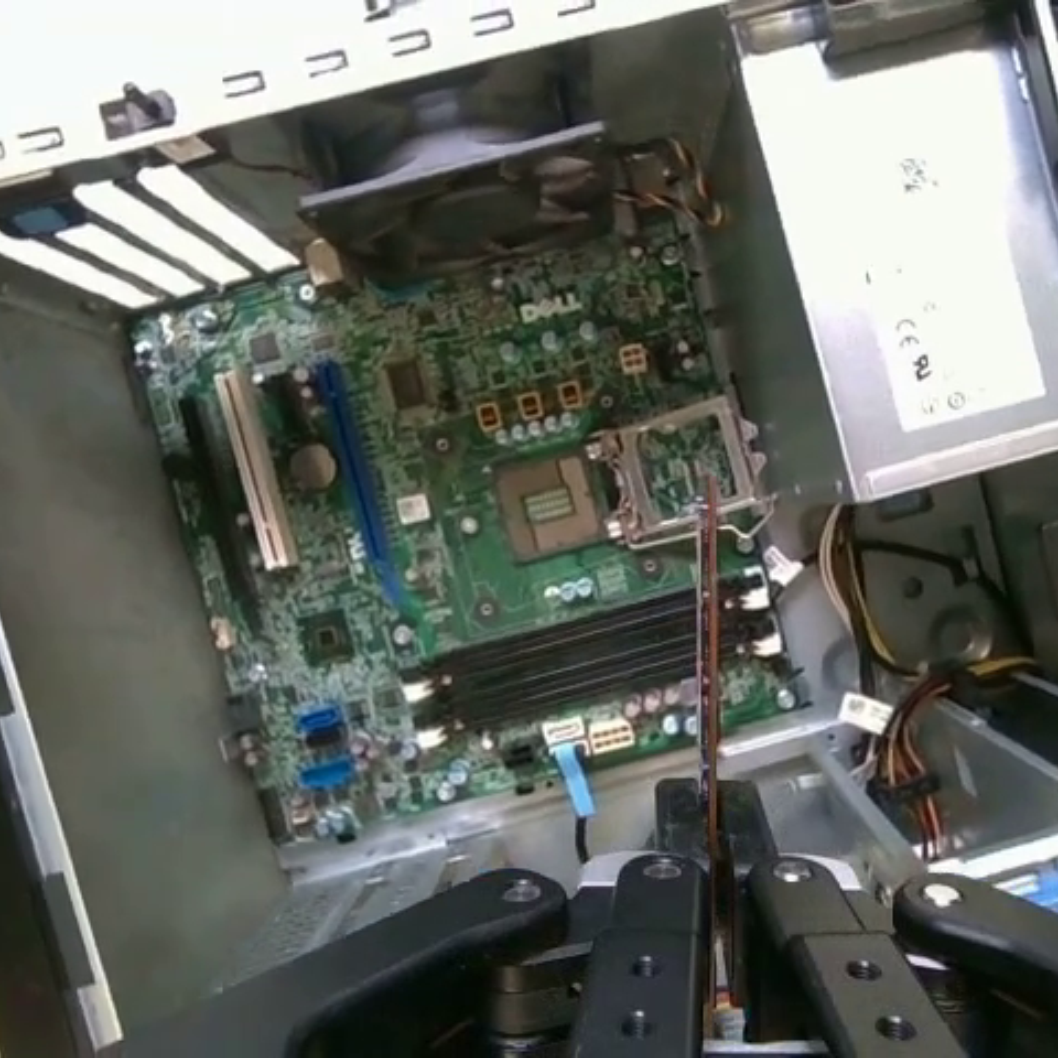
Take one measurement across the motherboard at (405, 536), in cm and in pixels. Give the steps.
True size ~ 24.9 cm
Edges: (200, 584), (755, 455)
Size in the image = sqrt((755 - 200)**2 + (584 - 455)**2) = 570 px
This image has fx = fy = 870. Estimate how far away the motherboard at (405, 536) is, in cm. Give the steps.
Depth = focal length * true size / size in the image = 870 * 24.9 / 570 = 38.0 cm
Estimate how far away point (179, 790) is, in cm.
33.3
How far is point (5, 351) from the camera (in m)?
0.30
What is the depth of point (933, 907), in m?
0.10
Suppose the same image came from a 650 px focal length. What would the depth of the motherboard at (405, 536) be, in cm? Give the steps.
Depth = focal length * true size / size in the image = 650 * 24.9 / 570 = 28.4 cm
